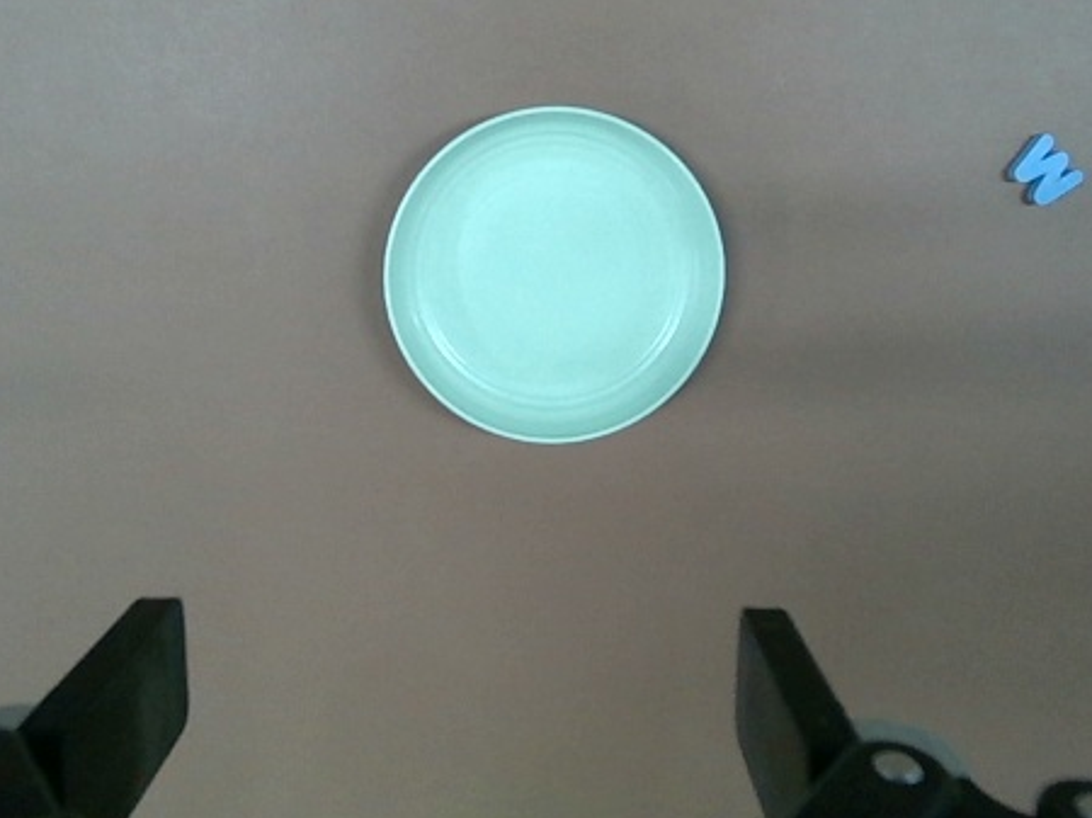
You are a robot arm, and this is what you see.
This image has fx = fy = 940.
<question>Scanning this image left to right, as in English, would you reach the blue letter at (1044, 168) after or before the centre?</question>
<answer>after</answer>
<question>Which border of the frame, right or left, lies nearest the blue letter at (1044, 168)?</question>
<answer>right</answer>
